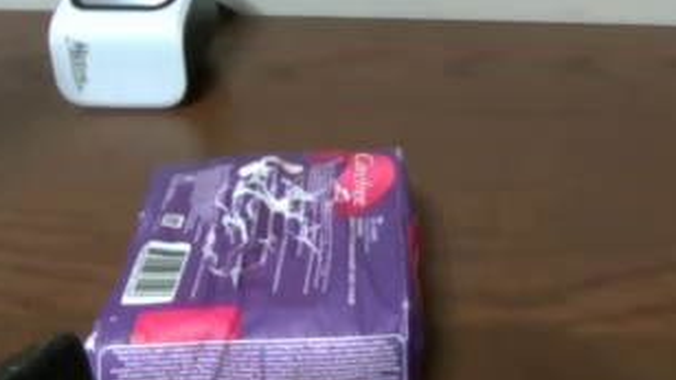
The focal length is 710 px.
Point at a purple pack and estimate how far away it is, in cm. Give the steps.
Location: (255, 341)
Opposite edges: (107, 303), (418, 292)
Size in the image = √((418 - 107)² + (303 - 292)²) = 311 px
Actual size ≈ 11.1 cm
Depth = focal length · actual size / size in the image = 710 · 11.1 / 311 = 25.3 cm
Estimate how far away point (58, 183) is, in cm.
40.6
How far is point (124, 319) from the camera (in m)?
0.247
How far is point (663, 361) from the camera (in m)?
0.301
